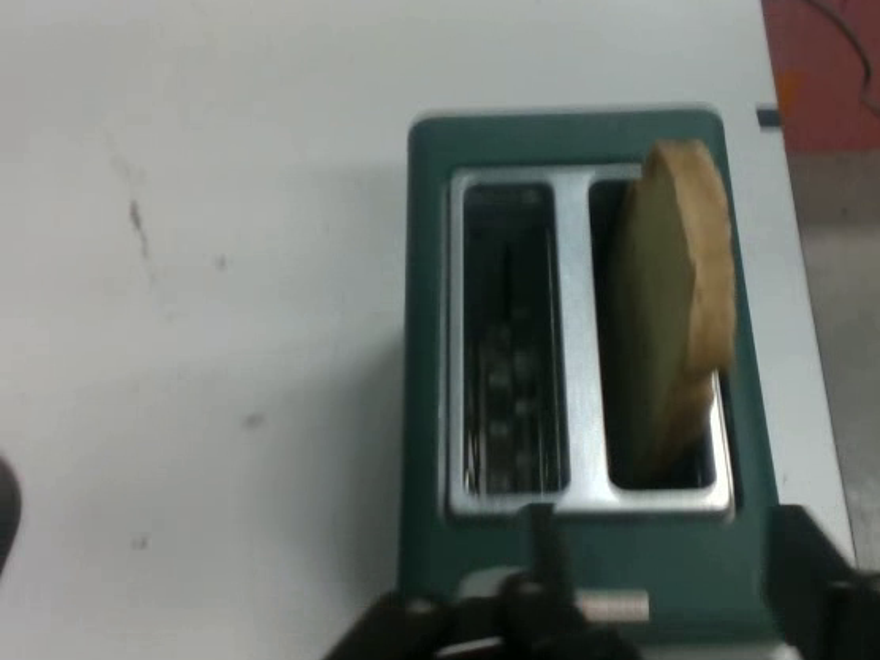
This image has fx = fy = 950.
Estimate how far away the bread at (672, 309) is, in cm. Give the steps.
True span ≈ 11.7 cm
Edge pixels: (660, 475), (685, 141)
Span in the image = √((685 - 660)² + (475 - 141)²) = 335 px
Distance = focal length × true span / span in the image = 950 × 11.7 / 335 = 33.2 cm
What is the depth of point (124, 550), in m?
0.48
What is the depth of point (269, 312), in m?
0.54
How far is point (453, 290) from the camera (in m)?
0.35
